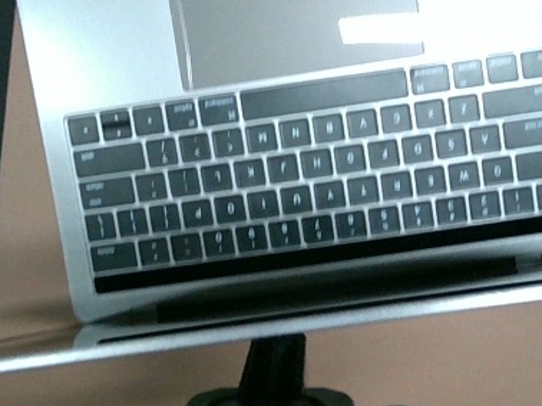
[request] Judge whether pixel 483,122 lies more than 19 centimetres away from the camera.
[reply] yes
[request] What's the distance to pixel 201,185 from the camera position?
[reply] roughly 31.8 centimetres
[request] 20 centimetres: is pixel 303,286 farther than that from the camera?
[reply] yes
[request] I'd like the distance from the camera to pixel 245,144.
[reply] roughly 31.2 centimetres
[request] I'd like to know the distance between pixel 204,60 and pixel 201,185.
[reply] roughly 7.0 centimetres
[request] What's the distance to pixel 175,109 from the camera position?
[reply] roughly 31.1 centimetres
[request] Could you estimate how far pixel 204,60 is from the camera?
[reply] roughly 30.6 centimetres
